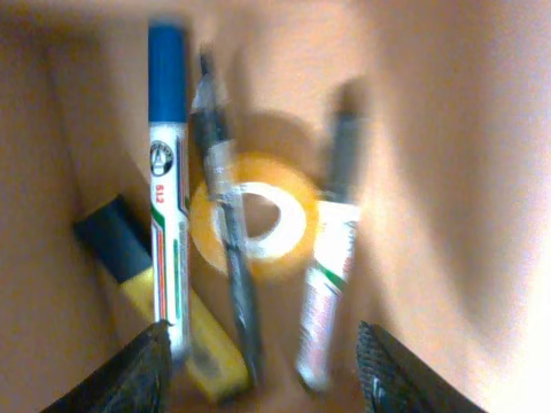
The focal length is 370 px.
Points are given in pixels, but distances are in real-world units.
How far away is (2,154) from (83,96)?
1.84 inches

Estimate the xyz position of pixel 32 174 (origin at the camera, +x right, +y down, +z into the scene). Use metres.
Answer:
(-0.088, -0.012, 0.133)

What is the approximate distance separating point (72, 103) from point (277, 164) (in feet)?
0.296

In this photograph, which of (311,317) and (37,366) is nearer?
(37,366)

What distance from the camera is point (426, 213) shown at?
183mm

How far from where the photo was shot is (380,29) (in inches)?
6.26

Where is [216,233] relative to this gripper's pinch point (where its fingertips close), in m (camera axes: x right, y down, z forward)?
(-0.023, -0.023, 0.065)

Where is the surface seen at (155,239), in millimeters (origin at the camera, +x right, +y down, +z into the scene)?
(-48, 13, 148)

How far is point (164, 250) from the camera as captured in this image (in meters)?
0.147

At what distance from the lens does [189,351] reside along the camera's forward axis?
6.39 inches

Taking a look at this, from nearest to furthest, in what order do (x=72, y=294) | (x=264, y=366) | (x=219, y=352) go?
(x=72, y=294)
(x=219, y=352)
(x=264, y=366)

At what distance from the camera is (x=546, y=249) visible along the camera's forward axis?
0.632 feet

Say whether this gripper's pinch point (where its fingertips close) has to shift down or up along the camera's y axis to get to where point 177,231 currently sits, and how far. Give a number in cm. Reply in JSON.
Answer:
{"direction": "up", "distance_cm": 2.5}

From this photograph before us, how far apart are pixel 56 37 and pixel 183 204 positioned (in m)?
0.085

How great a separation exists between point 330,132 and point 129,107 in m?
0.088

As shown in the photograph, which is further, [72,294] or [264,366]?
[264,366]

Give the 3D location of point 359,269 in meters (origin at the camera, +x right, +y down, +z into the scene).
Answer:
(0.042, 0.031, 0.188)

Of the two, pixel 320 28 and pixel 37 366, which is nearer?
pixel 37 366

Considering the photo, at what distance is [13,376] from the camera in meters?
0.112

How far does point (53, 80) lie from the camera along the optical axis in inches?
5.92

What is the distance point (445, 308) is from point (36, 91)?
21.4cm

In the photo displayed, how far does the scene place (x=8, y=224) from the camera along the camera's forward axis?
117 mm

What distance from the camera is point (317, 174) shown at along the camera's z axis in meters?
0.172

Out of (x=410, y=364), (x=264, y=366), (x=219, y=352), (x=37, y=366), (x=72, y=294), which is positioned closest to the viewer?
(x=410, y=364)

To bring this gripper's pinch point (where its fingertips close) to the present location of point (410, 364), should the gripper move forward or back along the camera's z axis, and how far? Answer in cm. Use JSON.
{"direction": "back", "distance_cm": 2.4}

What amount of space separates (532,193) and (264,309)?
144mm

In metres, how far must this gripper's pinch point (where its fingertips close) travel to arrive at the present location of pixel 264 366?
0.112
